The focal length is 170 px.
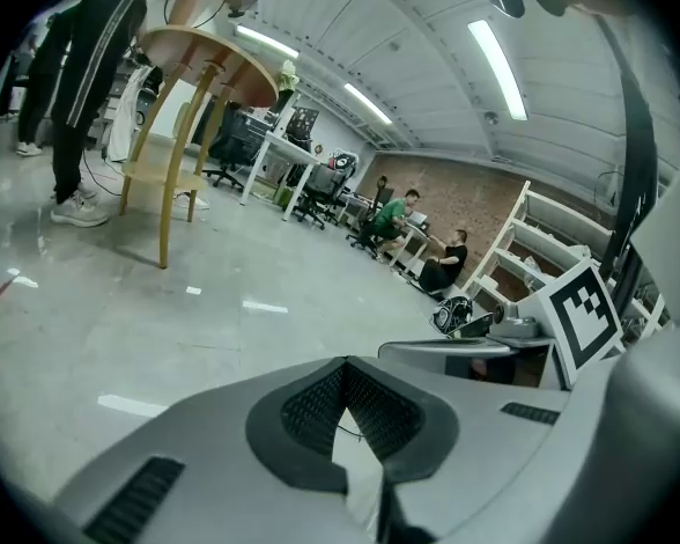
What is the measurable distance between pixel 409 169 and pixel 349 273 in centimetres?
377.2

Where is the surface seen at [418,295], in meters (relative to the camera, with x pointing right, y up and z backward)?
(0.988, -0.299, -2.097)

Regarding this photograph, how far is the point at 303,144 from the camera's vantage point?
1521 mm

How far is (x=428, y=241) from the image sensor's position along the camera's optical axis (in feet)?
9.187

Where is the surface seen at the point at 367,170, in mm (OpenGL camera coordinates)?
(852, 3194, -5051)

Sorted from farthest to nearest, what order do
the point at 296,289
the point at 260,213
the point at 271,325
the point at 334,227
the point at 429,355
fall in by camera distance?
the point at 334,227 > the point at 260,213 > the point at 296,289 > the point at 271,325 > the point at 429,355

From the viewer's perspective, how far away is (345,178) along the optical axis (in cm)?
237.2

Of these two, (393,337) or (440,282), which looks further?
(440,282)

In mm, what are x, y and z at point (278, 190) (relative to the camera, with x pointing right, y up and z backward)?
(-921, 1221, -2405)

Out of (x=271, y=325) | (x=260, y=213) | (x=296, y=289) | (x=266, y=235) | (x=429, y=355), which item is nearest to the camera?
(x=429, y=355)

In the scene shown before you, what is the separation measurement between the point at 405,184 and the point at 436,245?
6.046 feet

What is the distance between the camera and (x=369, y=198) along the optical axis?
466.7 cm

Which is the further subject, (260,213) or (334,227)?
(334,227)

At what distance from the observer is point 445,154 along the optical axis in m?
2.949

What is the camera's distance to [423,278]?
237.2 cm

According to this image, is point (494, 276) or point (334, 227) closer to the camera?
point (494, 276)

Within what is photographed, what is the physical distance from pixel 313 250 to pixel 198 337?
1197 millimetres

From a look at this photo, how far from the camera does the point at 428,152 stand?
3294 mm

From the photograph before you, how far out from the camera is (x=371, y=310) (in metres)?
1.046

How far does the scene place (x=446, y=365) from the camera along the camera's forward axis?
10.0 centimetres

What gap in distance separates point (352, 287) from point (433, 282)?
163.5cm

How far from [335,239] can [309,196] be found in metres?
0.698

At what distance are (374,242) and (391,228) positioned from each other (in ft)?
1.239
